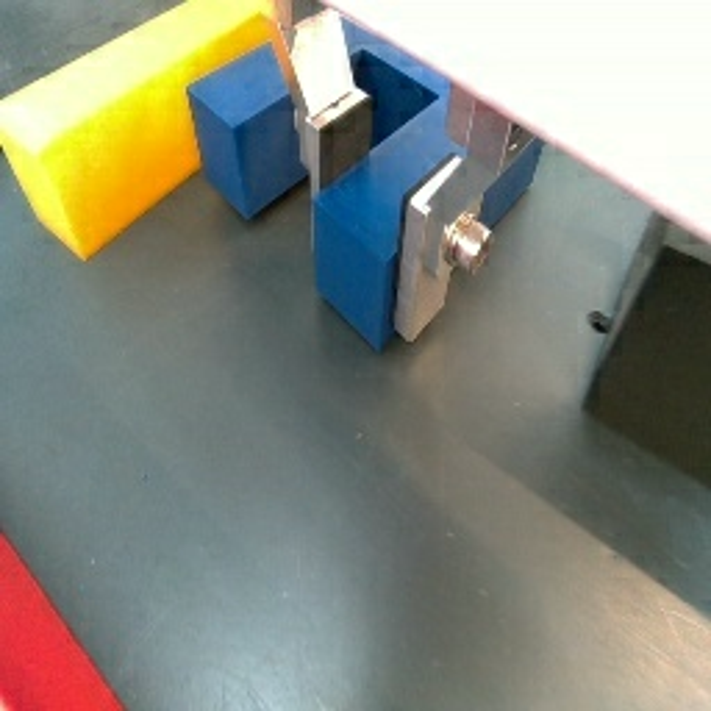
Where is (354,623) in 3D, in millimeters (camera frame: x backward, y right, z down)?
(-104, 2, 48)

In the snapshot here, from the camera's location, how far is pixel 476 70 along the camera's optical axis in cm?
7.1

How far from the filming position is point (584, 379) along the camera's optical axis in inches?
5.44

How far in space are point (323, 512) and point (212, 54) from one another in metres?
0.157

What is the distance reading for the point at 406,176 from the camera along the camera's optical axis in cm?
14.8

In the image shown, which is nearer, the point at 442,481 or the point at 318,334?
the point at 442,481

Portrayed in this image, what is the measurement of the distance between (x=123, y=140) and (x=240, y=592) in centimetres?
13.8

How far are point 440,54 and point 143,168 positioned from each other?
14.7cm

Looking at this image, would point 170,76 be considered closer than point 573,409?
No

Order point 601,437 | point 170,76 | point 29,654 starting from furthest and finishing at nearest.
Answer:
point 170,76, point 601,437, point 29,654

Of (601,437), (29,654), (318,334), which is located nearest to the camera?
(29,654)

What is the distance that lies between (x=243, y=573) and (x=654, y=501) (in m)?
0.111

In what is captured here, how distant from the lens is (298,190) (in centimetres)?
19.2

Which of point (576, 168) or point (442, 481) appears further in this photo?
point (576, 168)

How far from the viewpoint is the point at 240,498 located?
0.121 metres

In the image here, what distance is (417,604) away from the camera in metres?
0.106

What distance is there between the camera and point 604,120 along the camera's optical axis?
62mm

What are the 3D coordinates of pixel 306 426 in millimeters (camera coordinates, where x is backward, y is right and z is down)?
(-132, -12, 15)

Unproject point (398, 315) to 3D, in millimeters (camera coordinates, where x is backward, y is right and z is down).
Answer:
(-141, 17, -11)

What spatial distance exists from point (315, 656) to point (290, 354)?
0.071 meters

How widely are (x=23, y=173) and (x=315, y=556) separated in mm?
157

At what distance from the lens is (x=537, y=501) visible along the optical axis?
11.8cm

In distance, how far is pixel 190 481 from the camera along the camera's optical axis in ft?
0.407
